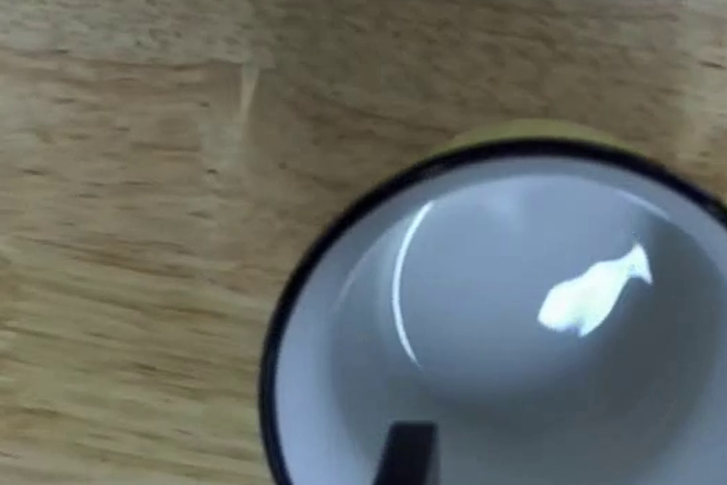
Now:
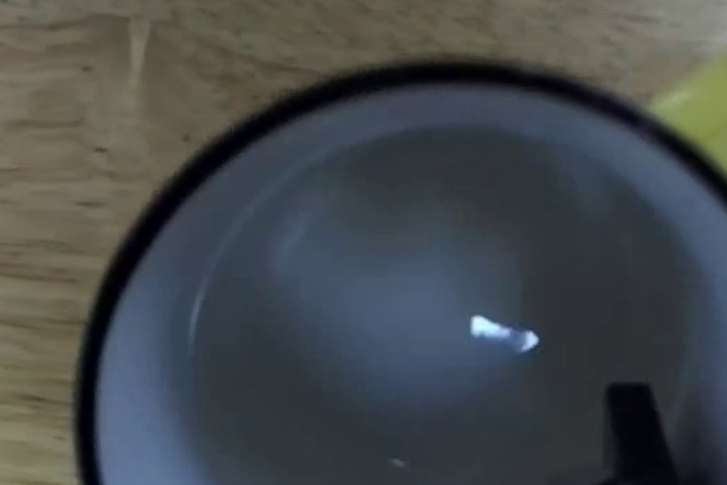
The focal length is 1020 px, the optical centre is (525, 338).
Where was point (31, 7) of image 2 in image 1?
[160, 51]
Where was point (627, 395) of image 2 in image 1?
moved
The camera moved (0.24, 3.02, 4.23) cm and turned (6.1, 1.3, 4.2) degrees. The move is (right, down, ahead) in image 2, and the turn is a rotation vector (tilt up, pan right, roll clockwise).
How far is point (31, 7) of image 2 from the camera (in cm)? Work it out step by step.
Same point in image 1: (160, 51)
Lens distortion: small
With the camera's turn undone = (160, 51) rotated by (-6.1, -1.3, -4.2) degrees = (126, 191)
Parallax in y = 191 - 7 = 184 px
Pixels from centre = 191 - 338 = -147 px
Depth = (focal length * move down - pixels from centre * move ahead) / parallax = (1020 * 3.02 - (-147) * 4.23) / 184 = (3080.4 - (-621.81)) / 184 = 3702.21 / 184 = 20.1 cm
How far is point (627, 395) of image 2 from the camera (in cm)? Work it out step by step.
Same point in image 1: it moved, so can't triangulate
Depth ≈ 16.3 cm
